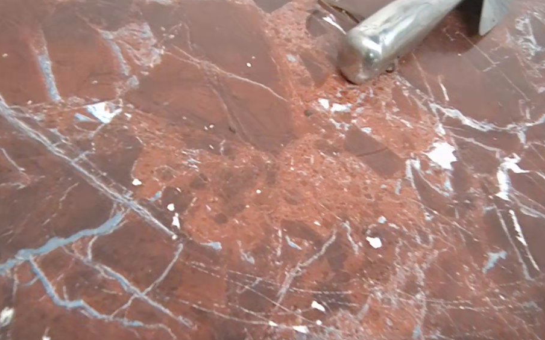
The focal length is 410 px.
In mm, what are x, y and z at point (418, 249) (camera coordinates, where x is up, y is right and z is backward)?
(-34, 65, -184)

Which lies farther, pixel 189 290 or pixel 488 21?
pixel 488 21

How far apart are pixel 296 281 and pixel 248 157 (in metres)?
0.054

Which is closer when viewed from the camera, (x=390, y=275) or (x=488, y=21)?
(x=390, y=275)

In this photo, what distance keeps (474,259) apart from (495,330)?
0.031m

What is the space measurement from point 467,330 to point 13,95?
0.657ft

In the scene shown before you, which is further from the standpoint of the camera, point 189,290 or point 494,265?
point 494,265

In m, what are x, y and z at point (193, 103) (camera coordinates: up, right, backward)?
(0.027, -0.036, -0.180)

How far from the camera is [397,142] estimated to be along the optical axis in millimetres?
219

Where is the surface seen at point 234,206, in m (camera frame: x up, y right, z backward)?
(-0.014, -0.015, -0.159)

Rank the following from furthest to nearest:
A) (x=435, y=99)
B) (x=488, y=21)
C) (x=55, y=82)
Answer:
1. (x=488, y=21)
2. (x=435, y=99)
3. (x=55, y=82)

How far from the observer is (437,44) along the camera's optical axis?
0.290 m

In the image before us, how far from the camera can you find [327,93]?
0.715 ft

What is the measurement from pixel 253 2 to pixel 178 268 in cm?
15.8

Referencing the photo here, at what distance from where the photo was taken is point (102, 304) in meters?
0.122

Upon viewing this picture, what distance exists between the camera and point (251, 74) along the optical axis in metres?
0.204

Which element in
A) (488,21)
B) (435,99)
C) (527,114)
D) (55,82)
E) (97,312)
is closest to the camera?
(97,312)

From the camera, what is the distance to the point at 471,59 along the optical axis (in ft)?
0.972

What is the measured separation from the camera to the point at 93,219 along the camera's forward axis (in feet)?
0.443

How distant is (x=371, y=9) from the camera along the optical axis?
0.924 ft

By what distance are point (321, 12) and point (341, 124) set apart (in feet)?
0.274

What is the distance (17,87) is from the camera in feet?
0.497

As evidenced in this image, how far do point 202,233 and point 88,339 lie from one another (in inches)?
1.98
